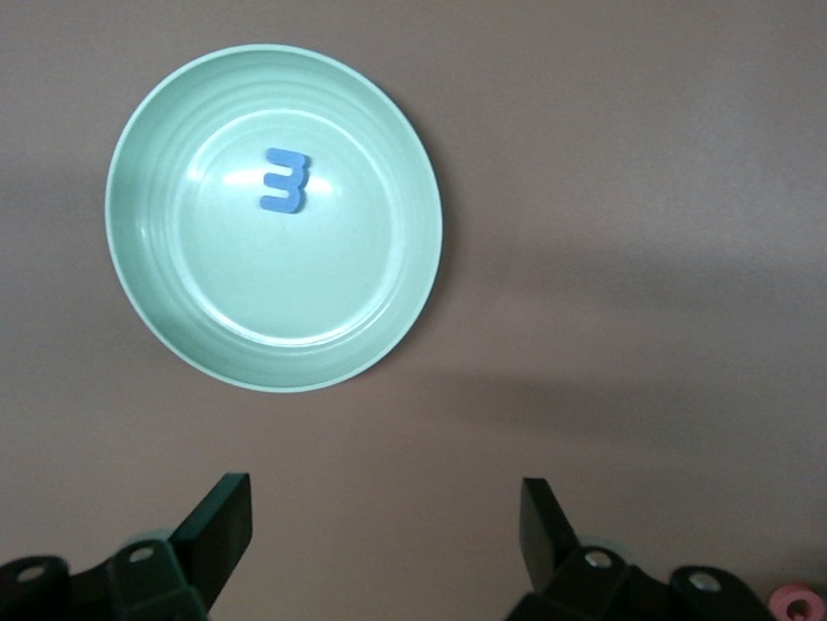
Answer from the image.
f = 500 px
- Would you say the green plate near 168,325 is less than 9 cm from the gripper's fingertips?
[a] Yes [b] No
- b
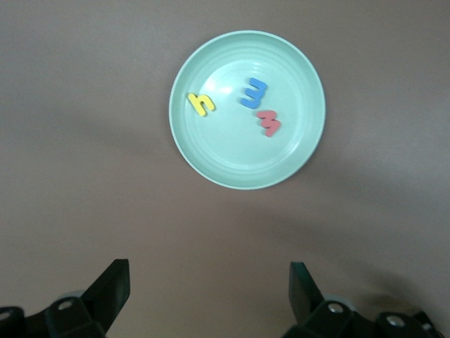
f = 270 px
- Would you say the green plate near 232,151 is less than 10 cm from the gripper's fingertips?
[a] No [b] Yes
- a
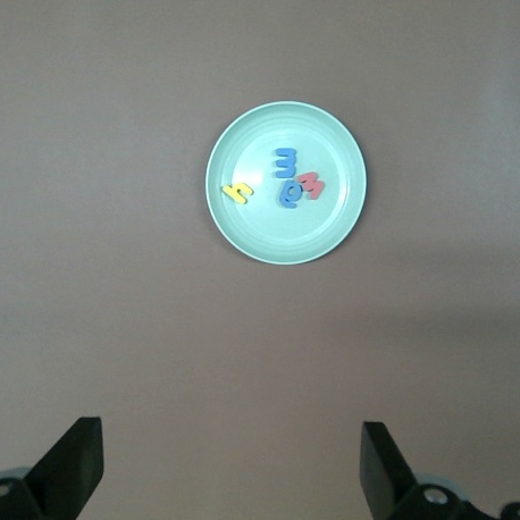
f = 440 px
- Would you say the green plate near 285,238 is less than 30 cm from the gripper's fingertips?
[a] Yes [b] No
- b
